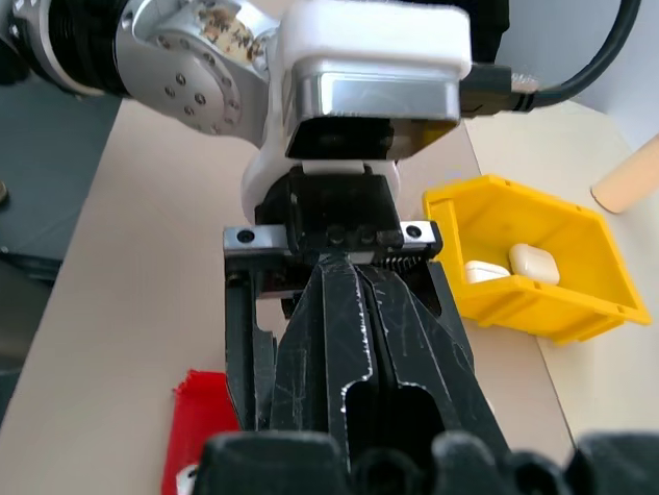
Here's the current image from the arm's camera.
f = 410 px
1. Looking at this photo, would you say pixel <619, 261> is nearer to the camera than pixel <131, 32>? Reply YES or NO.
NO
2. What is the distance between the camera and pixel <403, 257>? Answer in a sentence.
The distance from the camera to pixel <403, 257> is 14.5 cm.
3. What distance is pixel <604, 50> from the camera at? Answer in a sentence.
From the viewpoint of this photo, pixel <604, 50> is 12.0 cm away.
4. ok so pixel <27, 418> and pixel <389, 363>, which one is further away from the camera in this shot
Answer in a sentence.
In terms of distance to the camera, between pixel <27, 418> and pixel <389, 363> the larger belongs to pixel <27, 418>.
